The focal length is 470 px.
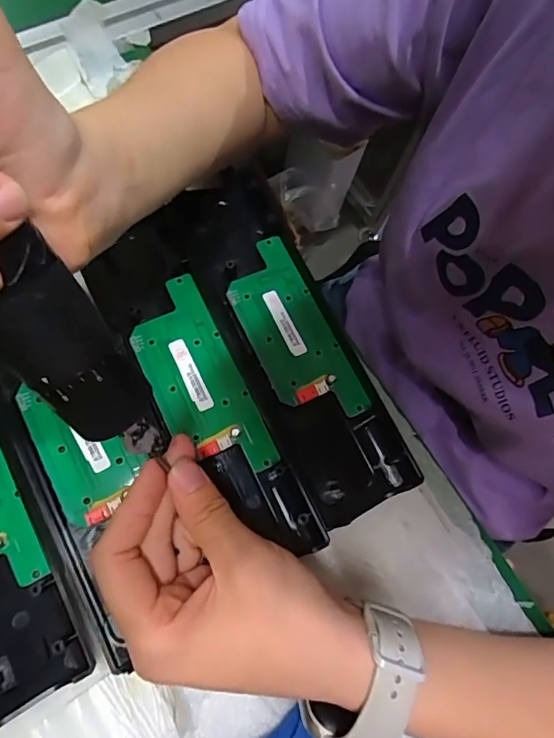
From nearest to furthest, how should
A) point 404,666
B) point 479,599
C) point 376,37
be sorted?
point 404,666, point 376,37, point 479,599

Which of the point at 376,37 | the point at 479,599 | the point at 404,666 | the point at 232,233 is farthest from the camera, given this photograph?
the point at 232,233

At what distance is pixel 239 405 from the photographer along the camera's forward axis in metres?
0.29

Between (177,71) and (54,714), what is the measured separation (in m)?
0.36

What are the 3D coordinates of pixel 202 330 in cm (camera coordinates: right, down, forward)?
(-4.9, -2.6, 30.5)

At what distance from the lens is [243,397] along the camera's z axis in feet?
0.97

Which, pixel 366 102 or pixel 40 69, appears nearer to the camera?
pixel 366 102

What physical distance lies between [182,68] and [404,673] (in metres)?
0.33

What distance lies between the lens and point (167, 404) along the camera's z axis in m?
0.29

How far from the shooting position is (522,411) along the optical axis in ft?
0.91

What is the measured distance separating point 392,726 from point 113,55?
47.0 centimetres

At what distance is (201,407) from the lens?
290 millimetres

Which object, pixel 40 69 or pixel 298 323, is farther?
pixel 40 69

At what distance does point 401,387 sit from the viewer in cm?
40.8

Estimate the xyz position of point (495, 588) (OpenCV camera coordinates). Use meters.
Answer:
(0.137, 0.137, 0.292)

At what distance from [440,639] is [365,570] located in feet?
0.20

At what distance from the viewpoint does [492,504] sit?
429 millimetres

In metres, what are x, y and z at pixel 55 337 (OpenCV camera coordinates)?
(-0.072, -0.010, 0.151)

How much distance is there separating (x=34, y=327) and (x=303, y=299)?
201 mm

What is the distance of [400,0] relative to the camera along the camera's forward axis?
23.7cm

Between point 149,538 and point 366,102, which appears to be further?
point 366,102

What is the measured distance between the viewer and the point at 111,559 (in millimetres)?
185

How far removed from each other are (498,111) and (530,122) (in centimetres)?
2.0
